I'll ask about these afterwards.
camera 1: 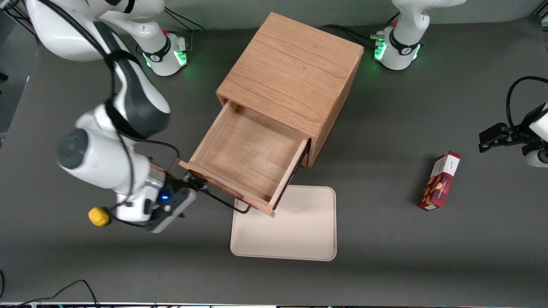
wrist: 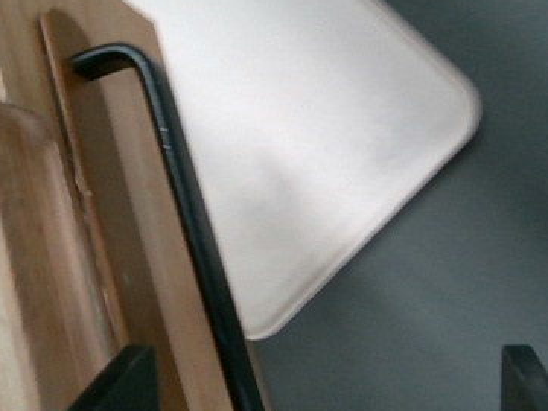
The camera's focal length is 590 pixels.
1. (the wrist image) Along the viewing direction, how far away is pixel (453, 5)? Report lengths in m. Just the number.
0.453
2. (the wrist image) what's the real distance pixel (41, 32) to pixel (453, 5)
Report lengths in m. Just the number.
0.352
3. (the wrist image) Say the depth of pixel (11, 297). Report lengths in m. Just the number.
0.159
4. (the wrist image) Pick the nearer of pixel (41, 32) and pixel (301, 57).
pixel (41, 32)
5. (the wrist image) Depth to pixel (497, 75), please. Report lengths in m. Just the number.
0.440
